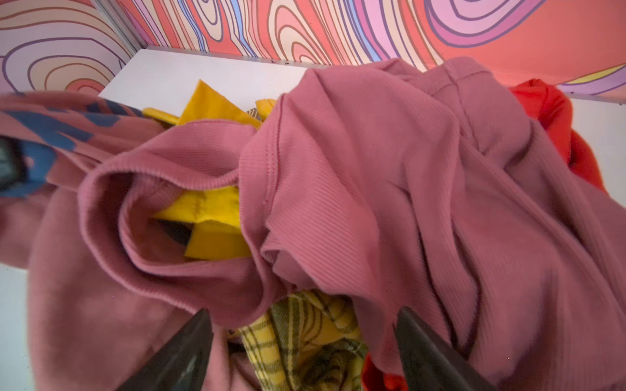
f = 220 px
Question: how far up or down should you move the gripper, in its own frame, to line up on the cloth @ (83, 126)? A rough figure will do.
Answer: It's 0.06 m up.

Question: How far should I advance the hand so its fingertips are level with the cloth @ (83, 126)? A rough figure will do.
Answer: Close to 0.07 m.

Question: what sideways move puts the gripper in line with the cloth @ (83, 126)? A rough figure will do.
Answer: From here, 0.12 m left.

